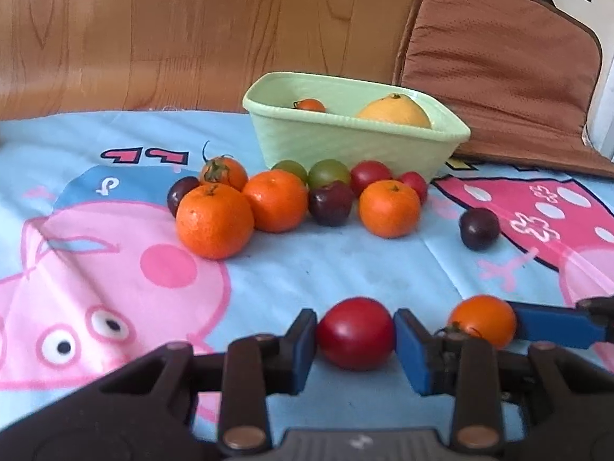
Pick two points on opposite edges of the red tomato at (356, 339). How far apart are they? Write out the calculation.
True size ≈ 2.9 cm
Edge pixels: (356, 297), (356, 371)
Size in the image = 371 − 297 = 74 px
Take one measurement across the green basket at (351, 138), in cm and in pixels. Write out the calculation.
True size ≈ 16.2 cm
Edge pixels: (250, 117), (470, 135)
Size in the image = √((470 − 250)² + (135 − 117)²) = 221 px
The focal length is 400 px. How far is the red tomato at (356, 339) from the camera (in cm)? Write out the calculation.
Depth = focal length × true size / size in the image = 400 × 2.9 / 74 = 15.7 cm
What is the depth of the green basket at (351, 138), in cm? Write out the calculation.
Depth = focal length × true size / size in the image = 400 × 16.2 / 221 = 29.3 cm
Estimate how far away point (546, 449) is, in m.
0.052
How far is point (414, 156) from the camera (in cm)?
28.8
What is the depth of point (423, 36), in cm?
47.5
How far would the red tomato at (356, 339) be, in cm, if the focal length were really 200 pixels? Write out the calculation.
Depth = focal length × true size / size in the image = 200 × 2.9 / 74 = 7.8 cm
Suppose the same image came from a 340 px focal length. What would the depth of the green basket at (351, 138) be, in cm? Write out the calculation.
Depth = focal length × true size / size in the image = 340 × 16.2 / 221 = 24.9 cm
